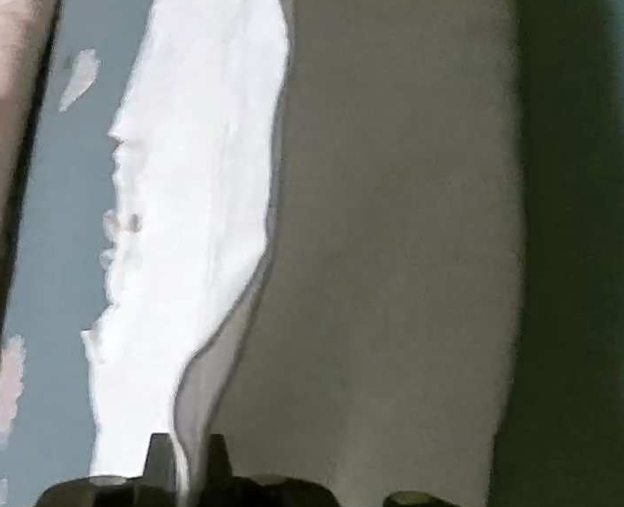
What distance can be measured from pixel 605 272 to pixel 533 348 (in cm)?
3.1

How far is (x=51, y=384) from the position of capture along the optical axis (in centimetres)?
57.7

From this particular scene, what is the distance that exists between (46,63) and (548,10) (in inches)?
34.39

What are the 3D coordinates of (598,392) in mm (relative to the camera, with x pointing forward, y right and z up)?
(162, 78, -35)

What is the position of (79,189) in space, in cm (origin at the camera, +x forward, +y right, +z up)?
(60.4, -22.1, 6.4)

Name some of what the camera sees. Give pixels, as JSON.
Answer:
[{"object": "blue bed sheet", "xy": [49, 193]}, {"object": "white garment", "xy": [218, 160]}]

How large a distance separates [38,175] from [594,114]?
75.1 cm

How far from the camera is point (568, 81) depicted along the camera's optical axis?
18.9 cm

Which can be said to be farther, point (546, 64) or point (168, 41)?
point (168, 41)

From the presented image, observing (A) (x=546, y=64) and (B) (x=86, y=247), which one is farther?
(B) (x=86, y=247)

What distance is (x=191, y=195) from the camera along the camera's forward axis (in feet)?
1.233

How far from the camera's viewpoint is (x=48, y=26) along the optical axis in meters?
0.894

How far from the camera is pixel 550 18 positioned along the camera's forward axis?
0.197 meters

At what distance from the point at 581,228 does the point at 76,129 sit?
0.595 metres

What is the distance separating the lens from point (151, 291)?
1.319 ft

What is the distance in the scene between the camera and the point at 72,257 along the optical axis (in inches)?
23.26

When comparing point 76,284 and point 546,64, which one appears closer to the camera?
point 546,64

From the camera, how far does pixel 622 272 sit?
0.163 metres
